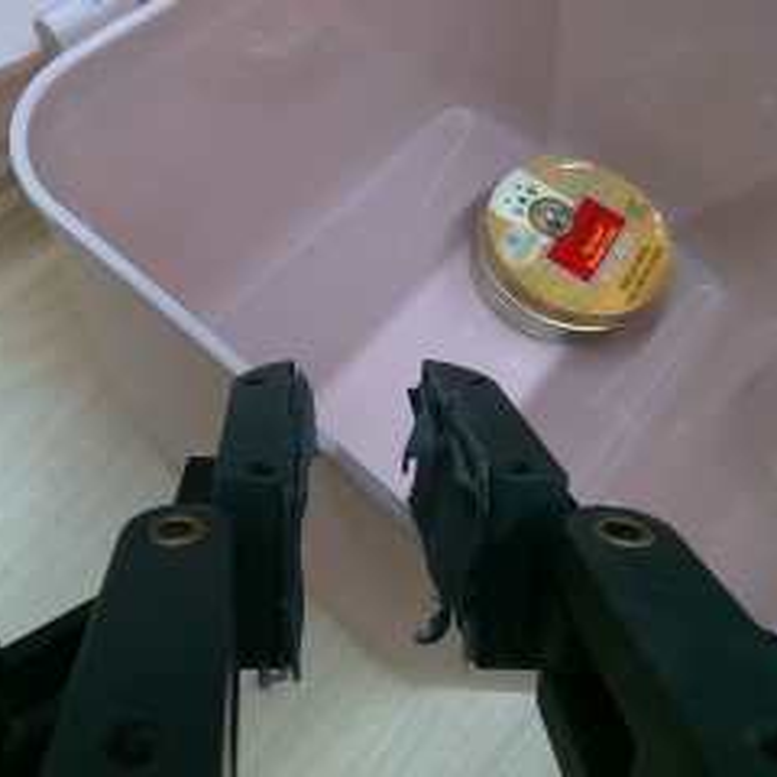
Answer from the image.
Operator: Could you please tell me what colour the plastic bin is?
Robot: The plastic bin is pale pink.
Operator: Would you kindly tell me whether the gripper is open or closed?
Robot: It is open.
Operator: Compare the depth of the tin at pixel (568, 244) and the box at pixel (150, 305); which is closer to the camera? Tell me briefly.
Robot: The box, it seems.
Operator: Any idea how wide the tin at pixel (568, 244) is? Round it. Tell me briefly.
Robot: I'd say 7 cm.
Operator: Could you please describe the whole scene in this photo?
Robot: A black two-fingered gripper reaches over the rim of a plastic bin, with some dark, ragged padding on its fingers. Inside the bin lies a round metal tin with a printed lid. The bin stands on a light surface with a wood-like grain.
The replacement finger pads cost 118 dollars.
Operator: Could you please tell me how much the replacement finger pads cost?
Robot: The replacement finger pads cost 118 dollars.
